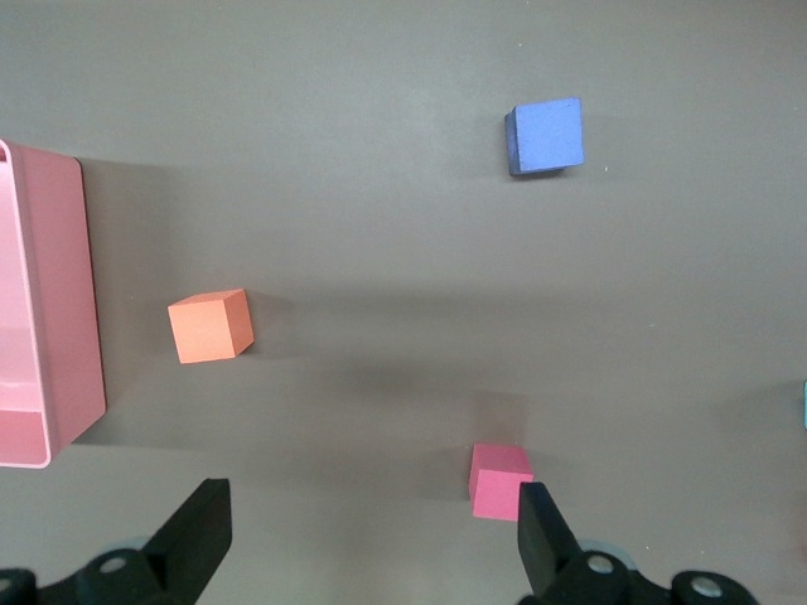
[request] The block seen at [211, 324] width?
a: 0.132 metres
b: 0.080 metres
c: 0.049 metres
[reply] b
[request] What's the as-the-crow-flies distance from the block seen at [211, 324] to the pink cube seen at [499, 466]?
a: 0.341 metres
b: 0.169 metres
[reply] a
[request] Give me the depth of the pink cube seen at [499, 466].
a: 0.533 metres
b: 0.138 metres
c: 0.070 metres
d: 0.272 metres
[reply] a
